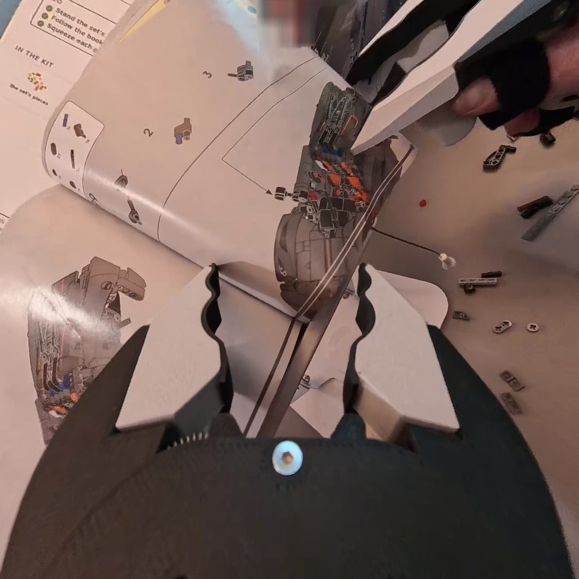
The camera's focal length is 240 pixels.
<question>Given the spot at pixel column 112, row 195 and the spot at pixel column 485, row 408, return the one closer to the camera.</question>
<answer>Going with the spot at pixel column 485, row 408.</answer>
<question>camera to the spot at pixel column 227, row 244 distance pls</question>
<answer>The camera is 0.137 meters from the spot at pixel column 227, row 244.</answer>
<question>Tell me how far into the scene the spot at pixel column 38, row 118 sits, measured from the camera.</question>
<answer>0.174 meters from the camera.</answer>
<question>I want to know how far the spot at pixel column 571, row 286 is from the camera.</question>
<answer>Close to 0.218 meters.</answer>
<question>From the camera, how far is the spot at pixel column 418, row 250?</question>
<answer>Estimated at 0.314 meters.</answer>
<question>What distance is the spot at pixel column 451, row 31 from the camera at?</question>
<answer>Roughly 0.164 meters from the viewpoint.</answer>
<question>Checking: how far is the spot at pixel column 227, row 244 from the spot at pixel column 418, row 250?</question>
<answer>Estimated: 0.270 meters.</answer>
